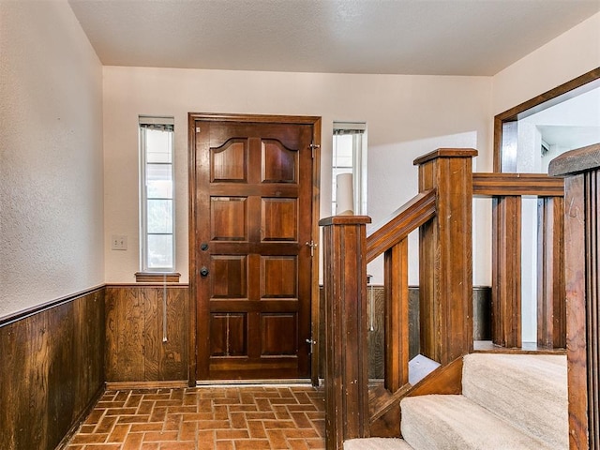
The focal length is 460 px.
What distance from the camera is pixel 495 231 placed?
210cm

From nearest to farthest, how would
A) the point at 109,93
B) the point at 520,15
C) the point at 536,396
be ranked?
the point at 536,396 < the point at 520,15 < the point at 109,93

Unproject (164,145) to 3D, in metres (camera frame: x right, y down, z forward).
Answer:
(-1.09, -0.64, 3.75)

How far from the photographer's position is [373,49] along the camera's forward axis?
10.9ft

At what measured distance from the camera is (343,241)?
6.41 feet

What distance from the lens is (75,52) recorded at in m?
2.85

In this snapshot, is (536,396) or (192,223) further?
(192,223)

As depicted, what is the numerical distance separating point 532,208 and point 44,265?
144 inches

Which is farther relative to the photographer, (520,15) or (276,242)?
(276,242)

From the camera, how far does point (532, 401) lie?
1.59 m

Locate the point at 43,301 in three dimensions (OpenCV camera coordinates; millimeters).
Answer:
(-1253, 373, 2271)

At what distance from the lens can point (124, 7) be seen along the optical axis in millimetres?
2695

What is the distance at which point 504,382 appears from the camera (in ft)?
5.73

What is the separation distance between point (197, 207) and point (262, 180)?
21.9 inches

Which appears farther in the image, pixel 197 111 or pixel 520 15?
pixel 197 111

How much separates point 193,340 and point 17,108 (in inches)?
87.6

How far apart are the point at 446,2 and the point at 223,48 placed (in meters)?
1.51

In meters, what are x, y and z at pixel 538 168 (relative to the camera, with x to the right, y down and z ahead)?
(2.04, -0.49, 3.98)

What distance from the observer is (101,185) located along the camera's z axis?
3.52 m

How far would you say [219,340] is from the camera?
12.2 ft

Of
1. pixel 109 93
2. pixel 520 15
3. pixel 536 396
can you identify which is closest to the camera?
pixel 536 396

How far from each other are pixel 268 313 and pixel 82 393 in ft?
4.70

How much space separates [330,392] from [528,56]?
2879 millimetres
